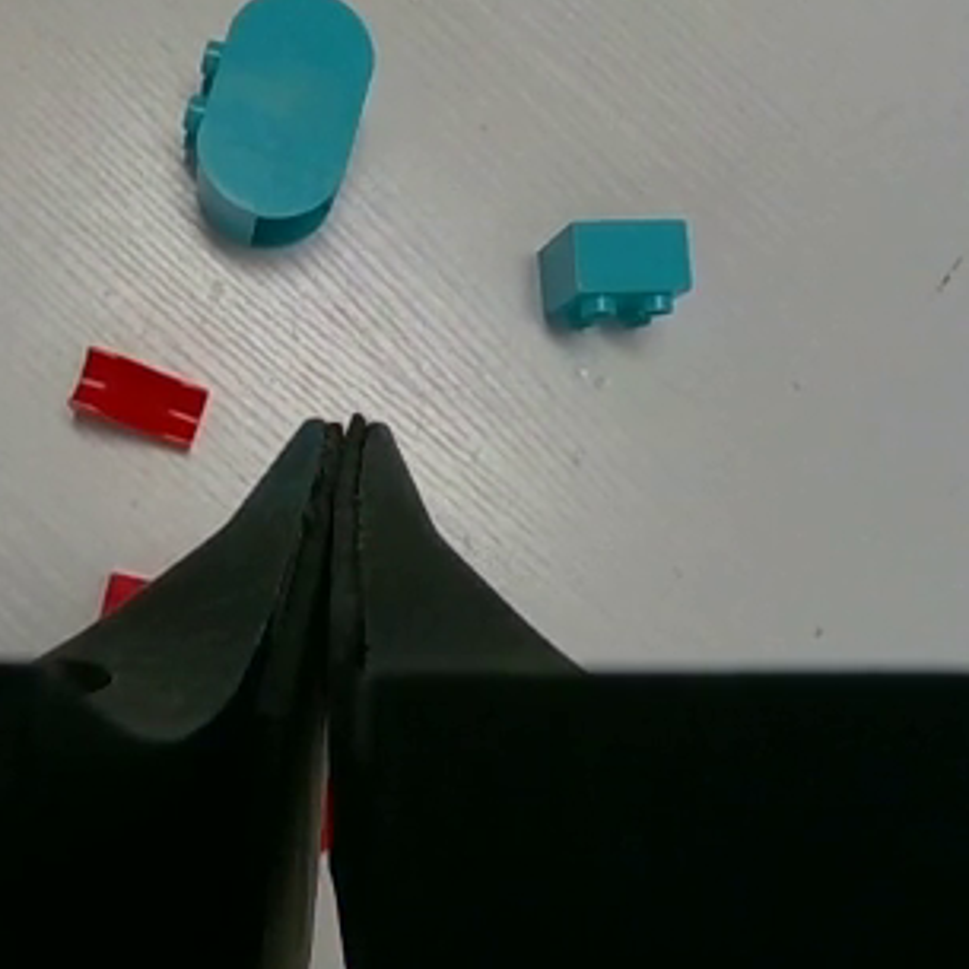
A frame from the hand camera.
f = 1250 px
<question>Hauling the small teal brick @ 605,271 over to the teal rounded lego @ 274,119, which side of the small teal brick @ 605,271 is the trailing side, left or right?
a. left
b. right</question>
<answer>b</answer>
<question>In a per-half count of items, which half's total, left or right, does the teal rounded lego @ 274,119 add to?
a. left
b. right</question>
<answer>a</answer>
<question>Using top-left origin pixel coordinates, which of the small teal brick @ 605,271 or the teal rounded lego @ 274,119 has the maximum vertical coordinate?
a. the small teal brick
b. the teal rounded lego</question>
<answer>a</answer>
